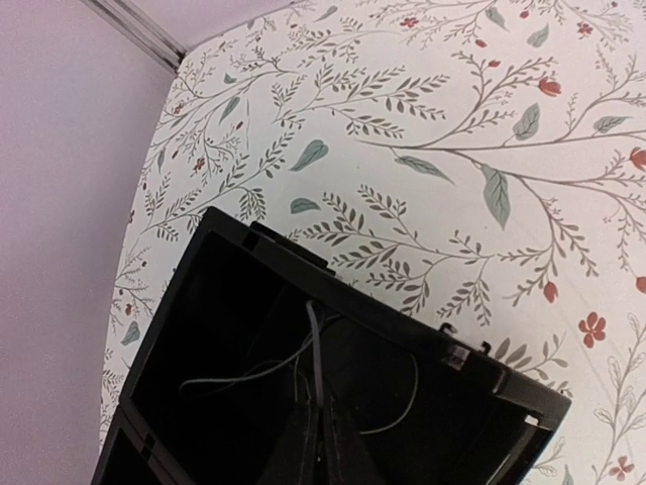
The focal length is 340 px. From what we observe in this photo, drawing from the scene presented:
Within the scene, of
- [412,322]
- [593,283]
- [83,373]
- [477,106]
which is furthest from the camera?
[83,373]

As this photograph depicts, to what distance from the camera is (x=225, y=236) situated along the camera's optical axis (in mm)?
146

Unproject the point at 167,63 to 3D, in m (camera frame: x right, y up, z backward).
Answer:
(-0.225, 0.257, -0.429)

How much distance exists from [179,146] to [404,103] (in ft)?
0.74

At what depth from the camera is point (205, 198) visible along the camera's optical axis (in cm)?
27.9

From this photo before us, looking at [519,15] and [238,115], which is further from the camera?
[238,115]

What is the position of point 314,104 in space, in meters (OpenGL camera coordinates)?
(-0.004, 0.104, -0.255)

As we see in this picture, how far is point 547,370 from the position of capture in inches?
5.39

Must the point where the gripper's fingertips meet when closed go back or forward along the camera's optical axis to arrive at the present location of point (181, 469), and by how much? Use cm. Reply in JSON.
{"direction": "forward", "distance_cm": 2.7}

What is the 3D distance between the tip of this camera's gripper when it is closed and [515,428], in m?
0.09

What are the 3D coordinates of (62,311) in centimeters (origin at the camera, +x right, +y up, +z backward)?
(-28.0, -8.0, -29.6)

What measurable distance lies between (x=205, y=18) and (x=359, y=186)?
351 mm

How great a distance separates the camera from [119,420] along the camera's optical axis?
14.7 centimetres

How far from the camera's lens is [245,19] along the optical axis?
0.37 m

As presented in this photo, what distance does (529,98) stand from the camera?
0.589 ft

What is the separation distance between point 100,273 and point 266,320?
0.844 ft

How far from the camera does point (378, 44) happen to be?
24.7 cm

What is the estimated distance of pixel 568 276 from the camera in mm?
145

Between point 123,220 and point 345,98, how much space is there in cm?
30.4

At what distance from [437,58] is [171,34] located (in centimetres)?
38.4

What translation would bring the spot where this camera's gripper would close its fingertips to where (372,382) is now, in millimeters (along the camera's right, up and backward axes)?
(28, -26, -80)

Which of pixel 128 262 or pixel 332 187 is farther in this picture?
pixel 128 262

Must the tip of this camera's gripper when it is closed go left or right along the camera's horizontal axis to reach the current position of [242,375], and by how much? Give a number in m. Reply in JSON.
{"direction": "left", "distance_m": 0.050}

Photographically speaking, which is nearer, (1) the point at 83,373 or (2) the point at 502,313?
(2) the point at 502,313

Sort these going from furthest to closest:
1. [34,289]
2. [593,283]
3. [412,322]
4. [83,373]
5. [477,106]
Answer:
1. [83,373]
2. [34,289]
3. [477,106]
4. [593,283]
5. [412,322]

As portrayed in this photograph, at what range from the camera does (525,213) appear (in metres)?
0.17

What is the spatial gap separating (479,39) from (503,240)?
0.15 metres
